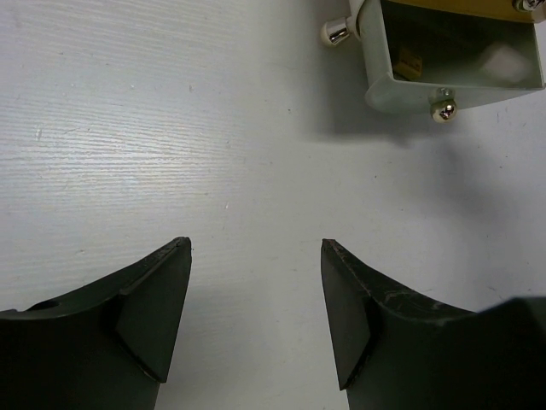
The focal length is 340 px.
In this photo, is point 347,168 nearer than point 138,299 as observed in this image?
No

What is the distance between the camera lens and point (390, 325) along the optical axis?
0.06 m

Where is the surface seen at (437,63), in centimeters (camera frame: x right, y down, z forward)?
(18.2, -15.4, 35.3)

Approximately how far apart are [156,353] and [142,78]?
21.4cm

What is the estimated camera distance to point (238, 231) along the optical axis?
0.28m

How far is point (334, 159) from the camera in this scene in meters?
0.33

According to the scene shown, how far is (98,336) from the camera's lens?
70mm

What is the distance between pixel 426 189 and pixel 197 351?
297 millimetres

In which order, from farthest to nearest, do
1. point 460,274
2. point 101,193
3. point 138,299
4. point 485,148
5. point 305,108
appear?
point 485,148, point 460,274, point 305,108, point 101,193, point 138,299

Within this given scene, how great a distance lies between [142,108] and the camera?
25.0cm

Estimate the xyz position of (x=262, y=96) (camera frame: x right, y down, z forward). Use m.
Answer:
(-0.004, -0.098, 0.295)

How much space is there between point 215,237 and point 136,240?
0.196 ft

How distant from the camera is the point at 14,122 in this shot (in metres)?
0.21

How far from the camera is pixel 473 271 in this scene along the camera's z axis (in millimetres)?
406

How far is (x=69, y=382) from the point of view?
0.210 feet

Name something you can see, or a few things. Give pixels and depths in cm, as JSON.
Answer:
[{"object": "drawer", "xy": [410, 96], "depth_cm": 27.4}, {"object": "white counter", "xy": [171, 128], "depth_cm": 25.9}]

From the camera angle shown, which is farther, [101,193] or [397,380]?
[101,193]

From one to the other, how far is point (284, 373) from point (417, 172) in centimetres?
25.4
